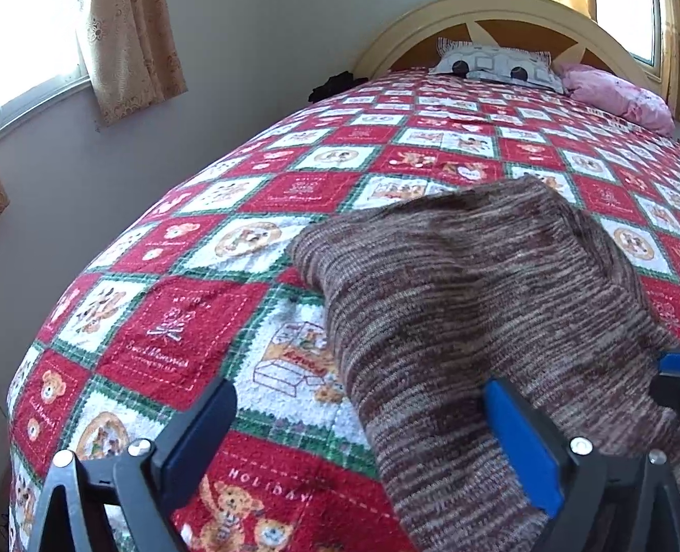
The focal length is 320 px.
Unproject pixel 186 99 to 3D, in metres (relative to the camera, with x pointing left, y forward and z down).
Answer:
(0.679, 1.098, -0.776)

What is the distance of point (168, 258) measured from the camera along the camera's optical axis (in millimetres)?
248

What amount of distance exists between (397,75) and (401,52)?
370mm

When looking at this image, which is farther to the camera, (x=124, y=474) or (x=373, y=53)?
(x=373, y=53)

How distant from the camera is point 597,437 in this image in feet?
0.23

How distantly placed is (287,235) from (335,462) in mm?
176

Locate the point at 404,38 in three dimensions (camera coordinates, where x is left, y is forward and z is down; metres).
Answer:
(-0.326, 1.326, -1.304)

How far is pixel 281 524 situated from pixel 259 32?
203.0 cm

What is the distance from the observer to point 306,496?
0.10 metres

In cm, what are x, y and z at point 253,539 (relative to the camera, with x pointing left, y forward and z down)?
(3.7, 8.9, 10.4)

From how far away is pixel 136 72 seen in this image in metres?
0.73

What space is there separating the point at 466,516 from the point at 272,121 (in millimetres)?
1997

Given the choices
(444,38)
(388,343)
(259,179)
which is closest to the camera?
(388,343)

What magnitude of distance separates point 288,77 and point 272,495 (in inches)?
84.04

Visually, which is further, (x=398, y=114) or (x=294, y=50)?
(x=294, y=50)

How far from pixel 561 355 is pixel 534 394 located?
25 millimetres

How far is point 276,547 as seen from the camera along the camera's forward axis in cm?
8.5

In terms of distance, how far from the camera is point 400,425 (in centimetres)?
8.5

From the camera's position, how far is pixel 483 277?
13.3 cm

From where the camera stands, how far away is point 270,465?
115 millimetres

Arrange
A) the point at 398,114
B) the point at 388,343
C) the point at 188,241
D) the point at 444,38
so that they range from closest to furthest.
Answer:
the point at 388,343, the point at 188,241, the point at 398,114, the point at 444,38

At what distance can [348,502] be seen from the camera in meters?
0.10

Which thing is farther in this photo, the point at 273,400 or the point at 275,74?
the point at 275,74
